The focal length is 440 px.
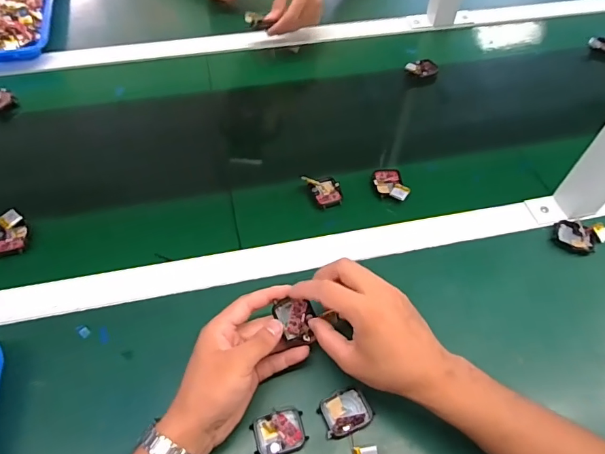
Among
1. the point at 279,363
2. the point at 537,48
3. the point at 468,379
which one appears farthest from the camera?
the point at 537,48

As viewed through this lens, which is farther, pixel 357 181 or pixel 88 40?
pixel 88 40

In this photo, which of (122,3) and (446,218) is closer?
(446,218)

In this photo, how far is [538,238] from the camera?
52.2cm

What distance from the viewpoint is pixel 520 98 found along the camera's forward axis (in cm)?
77.5

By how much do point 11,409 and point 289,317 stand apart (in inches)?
10.16

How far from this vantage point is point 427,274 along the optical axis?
51.0 centimetres

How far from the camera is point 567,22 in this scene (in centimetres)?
74.0

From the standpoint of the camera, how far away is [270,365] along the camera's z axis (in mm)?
408

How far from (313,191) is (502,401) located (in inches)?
12.46

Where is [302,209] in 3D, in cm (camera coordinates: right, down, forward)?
(0.0, -2.1, 54.6)

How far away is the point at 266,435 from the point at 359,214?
10.91 inches

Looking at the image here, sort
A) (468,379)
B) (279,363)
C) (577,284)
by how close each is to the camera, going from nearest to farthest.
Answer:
(468,379) → (279,363) → (577,284)

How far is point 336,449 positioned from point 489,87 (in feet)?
2.202

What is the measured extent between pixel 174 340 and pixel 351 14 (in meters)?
0.744

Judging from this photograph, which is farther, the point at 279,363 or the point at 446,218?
the point at 446,218

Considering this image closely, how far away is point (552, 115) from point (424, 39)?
256 millimetres

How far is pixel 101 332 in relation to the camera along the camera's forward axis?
44.7 cm

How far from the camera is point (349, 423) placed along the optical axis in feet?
1.279

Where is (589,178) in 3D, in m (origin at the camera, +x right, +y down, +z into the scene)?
(0.331, -0.056, 0.509)

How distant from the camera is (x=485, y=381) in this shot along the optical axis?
1.158 feet

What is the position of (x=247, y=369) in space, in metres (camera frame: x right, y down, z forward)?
(-0.046, 0.119, 0.364)

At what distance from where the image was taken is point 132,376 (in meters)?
0.431
